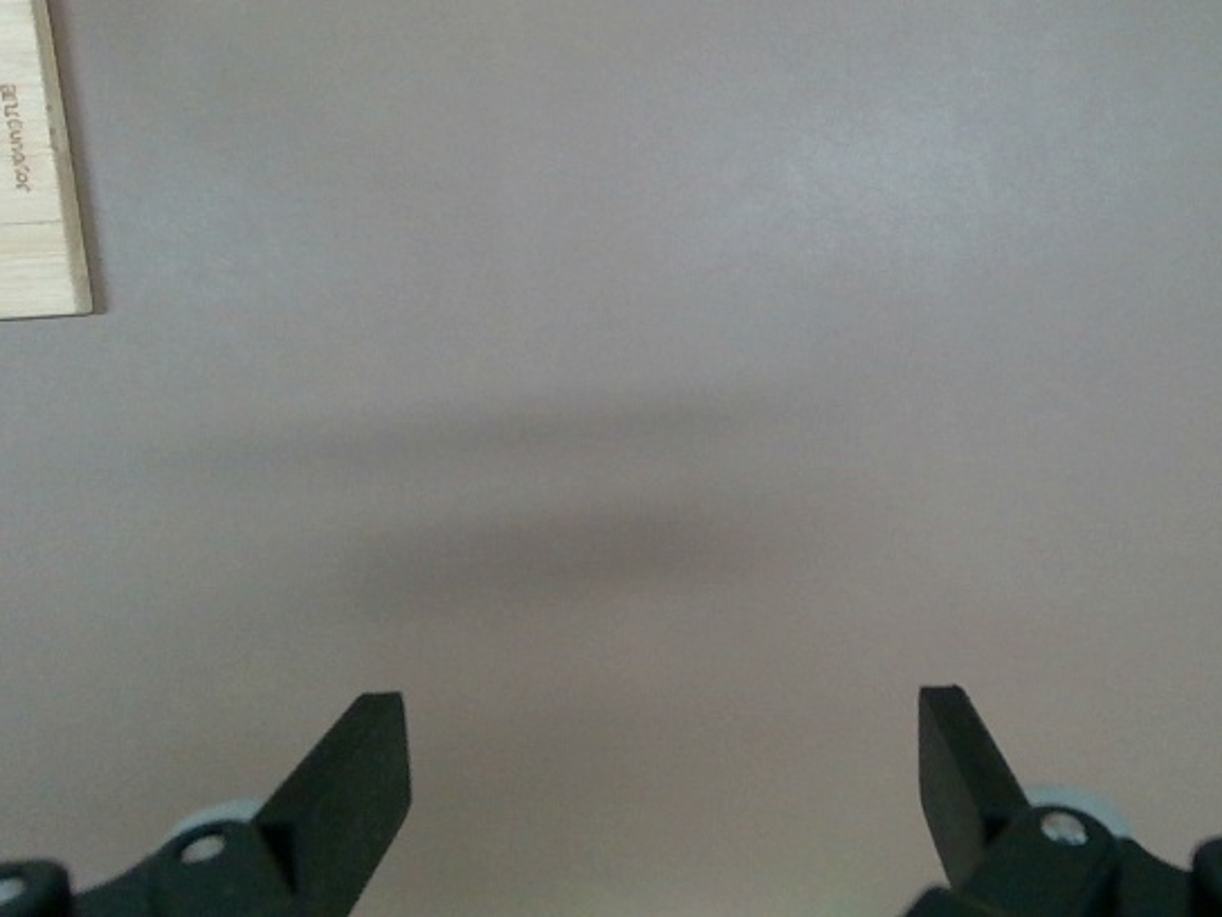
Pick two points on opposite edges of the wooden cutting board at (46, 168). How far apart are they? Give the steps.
True size ≈ 21.0 cm
Edges: (46, 3), (46, 315)
Size in the image = 315 − 3 = 312 px
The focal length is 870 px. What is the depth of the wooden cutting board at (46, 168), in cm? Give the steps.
Distance from the camera = focal length × true size ÷ size in the image = 870 × 21.0 ÷ 312 = 58.6 cm
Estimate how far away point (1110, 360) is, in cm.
59.3
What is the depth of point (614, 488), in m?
0.614
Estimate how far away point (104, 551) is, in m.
0.631
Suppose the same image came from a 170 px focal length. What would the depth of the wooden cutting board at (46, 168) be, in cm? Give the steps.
Distance from the camera = focal length × true size ÷ size in the image = 170 × 21.0 ÷ 312 = 11.4 cm
